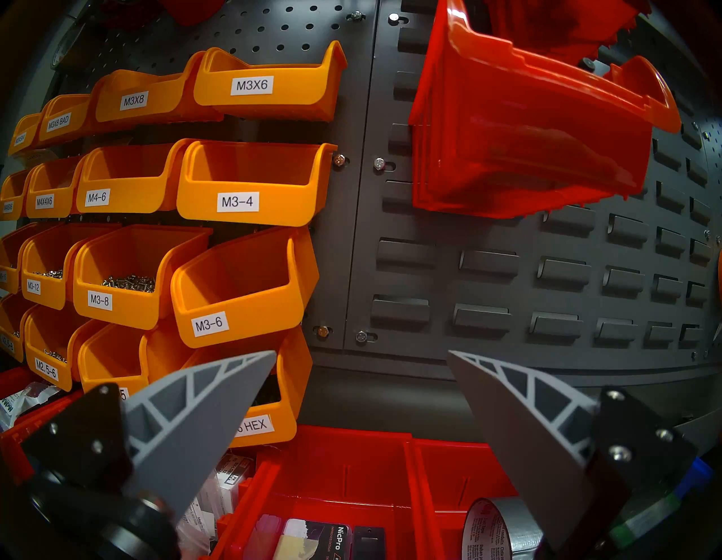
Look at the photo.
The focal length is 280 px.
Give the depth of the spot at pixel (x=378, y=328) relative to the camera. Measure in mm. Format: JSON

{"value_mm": 246}

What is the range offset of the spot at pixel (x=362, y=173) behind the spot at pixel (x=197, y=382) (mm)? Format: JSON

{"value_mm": 158}

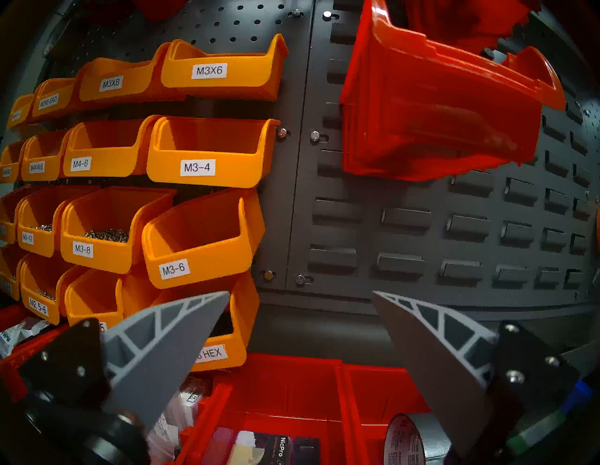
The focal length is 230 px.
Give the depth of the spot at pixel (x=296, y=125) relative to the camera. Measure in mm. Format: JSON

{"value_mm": 234}

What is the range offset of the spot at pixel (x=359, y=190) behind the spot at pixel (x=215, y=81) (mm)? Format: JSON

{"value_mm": 78}

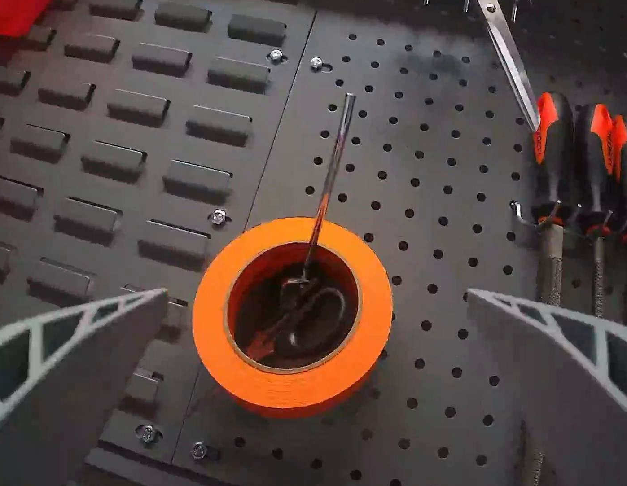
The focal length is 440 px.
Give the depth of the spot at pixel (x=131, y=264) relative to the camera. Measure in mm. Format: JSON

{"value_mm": 317}

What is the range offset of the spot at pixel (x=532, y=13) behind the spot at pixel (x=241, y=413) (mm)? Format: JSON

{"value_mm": 77}

